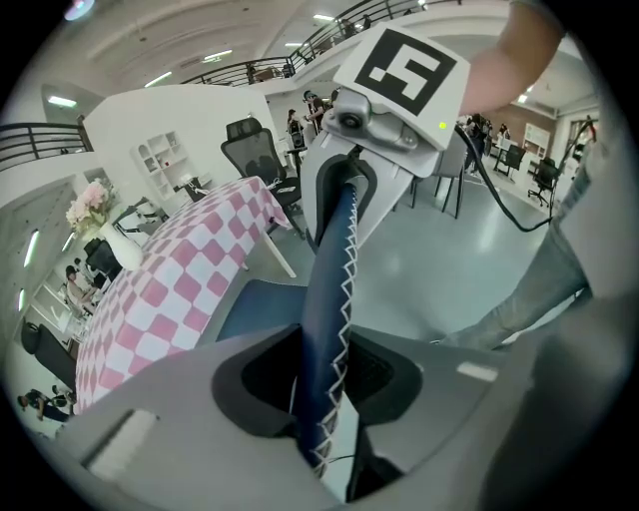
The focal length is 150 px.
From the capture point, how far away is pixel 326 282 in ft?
0.335

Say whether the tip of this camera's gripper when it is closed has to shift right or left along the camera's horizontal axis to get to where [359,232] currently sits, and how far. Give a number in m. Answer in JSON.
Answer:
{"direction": "right", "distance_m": 0.034}

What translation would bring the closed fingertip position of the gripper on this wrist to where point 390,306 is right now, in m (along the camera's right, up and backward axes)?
(0.458, -0.277, -0.716)

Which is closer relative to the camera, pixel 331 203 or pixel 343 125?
pixel 343 125

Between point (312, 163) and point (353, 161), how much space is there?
0.132 feet

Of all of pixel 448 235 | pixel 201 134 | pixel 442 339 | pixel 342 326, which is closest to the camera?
pixel 342 326

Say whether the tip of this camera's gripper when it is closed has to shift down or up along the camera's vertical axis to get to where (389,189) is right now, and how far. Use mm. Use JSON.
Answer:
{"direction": "up", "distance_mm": 106}

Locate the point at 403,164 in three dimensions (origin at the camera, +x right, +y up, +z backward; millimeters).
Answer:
(72, 71, -100)

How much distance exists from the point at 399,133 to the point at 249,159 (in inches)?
61.83

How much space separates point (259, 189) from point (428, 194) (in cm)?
187.5

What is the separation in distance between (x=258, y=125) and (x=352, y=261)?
1724mm

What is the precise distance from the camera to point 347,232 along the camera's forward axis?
0.124 meters

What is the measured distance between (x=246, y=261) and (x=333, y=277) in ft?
4.824

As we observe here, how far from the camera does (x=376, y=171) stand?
112 mm

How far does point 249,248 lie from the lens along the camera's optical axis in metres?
0.621

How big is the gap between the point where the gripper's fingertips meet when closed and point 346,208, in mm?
100

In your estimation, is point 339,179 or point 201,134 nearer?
point 339,179

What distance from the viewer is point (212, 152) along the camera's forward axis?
8.079 ft

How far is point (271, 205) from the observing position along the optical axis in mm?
740

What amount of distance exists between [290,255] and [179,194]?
8.301ft

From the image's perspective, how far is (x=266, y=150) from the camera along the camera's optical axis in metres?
1.295

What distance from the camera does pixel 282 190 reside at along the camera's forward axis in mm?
1294

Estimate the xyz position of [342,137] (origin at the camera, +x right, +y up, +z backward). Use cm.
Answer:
(2.5, 10.1, -11.1)

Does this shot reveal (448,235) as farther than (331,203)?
Yes

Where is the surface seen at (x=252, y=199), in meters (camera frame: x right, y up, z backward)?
(-0.273, 0.237, -0.615)

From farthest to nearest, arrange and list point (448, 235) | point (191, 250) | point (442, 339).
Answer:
point (448, 235)
point (442, 339)
point (191, 250)

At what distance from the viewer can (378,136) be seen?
0.303 feet
